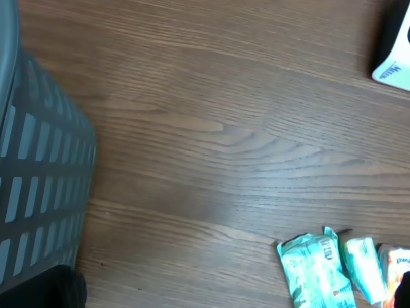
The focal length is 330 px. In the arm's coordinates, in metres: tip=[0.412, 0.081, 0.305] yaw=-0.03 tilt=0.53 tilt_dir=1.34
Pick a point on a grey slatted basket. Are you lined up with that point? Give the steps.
Grey slatted basket: pixel (8, 179)
Where the gripper would land: (206, 211)
Gap right in the image ≈ -0.109 m
Gap up in the image ≈ 0.032 m
Image right, in the arm's axes = (cos(yaw), sin(yaw)) = (cos(-0.03), sin(-0.03)) = (1.000, -0.030)
Image up, in the arm's axes = (-sin(yaw), cos(yaw)) = (0.030, 1.000)
Move = gap right × image right + gap up × image up = -0.109 × (1.000, -0.030) + 0.032 × (0.030, 1.000) = (-0.108, 0.035) m
Goal = tip + move = (0.412, 0.081) + (-0.108, 0.035) = (0.304, 0.116) m
Distance to move = √((-0.108)² + 0.035²) = 0.114 m
Lined up (within 0.02 m)? 0.114 ≥ 0.02, so no
